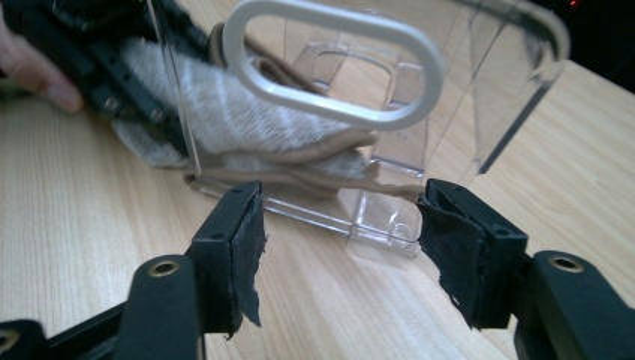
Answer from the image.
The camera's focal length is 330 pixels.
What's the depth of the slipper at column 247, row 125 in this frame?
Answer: approx. 170 millimetres
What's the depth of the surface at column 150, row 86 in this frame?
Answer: approx. 177 millimetres
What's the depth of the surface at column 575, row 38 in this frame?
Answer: approx. 1593 millimetres
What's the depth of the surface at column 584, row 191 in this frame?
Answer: approx. 255 millimetres
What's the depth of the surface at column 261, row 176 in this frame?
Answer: approx. 193 millimetres
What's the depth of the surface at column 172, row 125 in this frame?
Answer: approx. 185 millimetres
